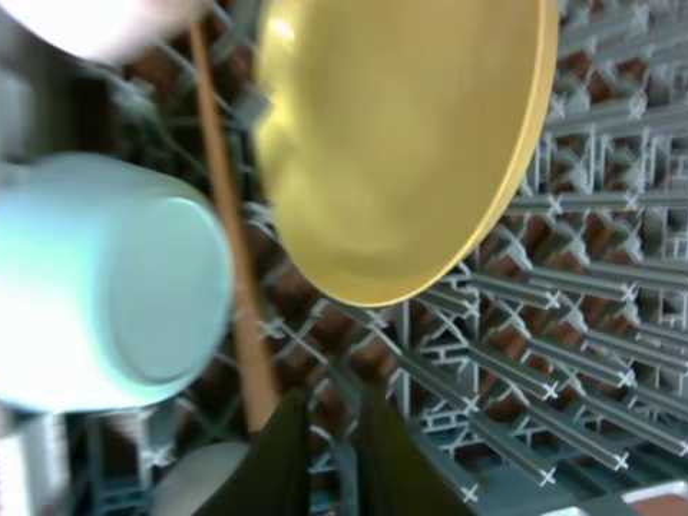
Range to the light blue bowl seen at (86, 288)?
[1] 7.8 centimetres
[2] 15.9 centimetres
2
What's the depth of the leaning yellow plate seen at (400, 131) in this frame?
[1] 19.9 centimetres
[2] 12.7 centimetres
1
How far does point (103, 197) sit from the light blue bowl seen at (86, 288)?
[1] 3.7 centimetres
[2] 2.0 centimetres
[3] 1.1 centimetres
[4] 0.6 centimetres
1
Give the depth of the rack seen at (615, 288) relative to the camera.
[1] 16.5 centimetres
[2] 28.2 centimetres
2
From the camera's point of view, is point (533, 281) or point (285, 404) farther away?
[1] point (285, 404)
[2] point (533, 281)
2
